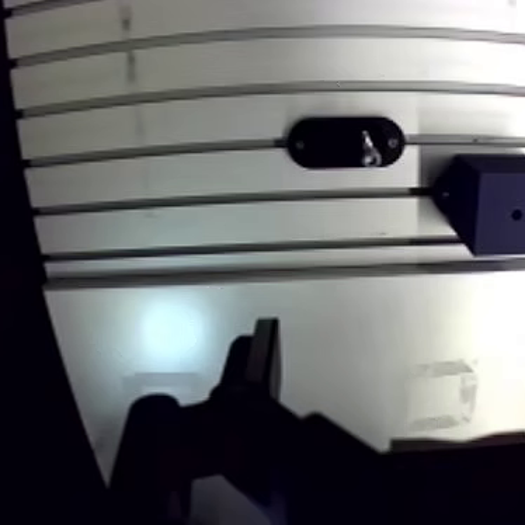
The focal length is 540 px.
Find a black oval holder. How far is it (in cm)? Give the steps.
Position in the image: (316, 142)
Opposite edges: (282, 144), (406, 140)
Size in pixels = √((406 − 282)² + (144 − 140)²) = 124 px
True size ≈ 10.9 cm
Distance = focal length × true size ÷ size in pixels = 540 × 10.9 ÷ 124 = 47.5 cm
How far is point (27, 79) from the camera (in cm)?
42.9
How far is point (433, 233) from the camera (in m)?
0.52
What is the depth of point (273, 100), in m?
0.46
